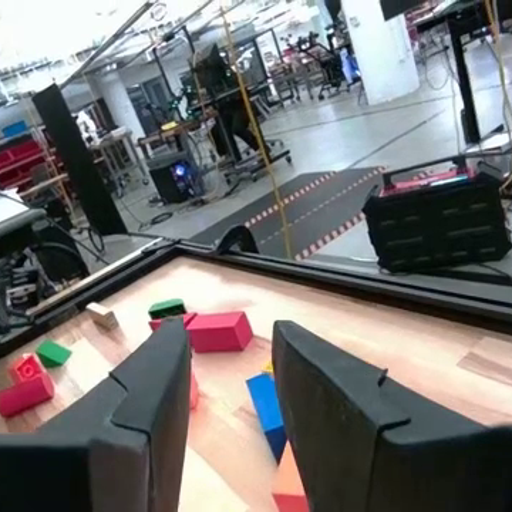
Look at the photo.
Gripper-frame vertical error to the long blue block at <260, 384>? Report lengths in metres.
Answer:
Down: 0.16 metres
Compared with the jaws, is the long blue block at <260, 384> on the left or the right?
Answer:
Right
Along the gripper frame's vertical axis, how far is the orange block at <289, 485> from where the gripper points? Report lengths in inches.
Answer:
Down: 6 inches
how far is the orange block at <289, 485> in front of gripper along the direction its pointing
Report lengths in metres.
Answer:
~0.10 metres
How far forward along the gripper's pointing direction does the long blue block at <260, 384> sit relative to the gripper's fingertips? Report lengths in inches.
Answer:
~8 inches
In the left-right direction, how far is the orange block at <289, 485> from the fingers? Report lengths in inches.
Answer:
Right: 2 inches
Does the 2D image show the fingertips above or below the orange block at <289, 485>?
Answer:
Above
